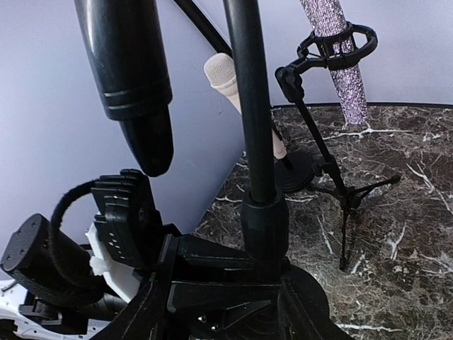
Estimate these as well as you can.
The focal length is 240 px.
range to the glittering microphone at (333, 28): 20.8 centimeters
alignment offset from the gripper axis to the glittering microphone at (333, 28): right by 11.9 centimeters / up by 13.3 centimeters
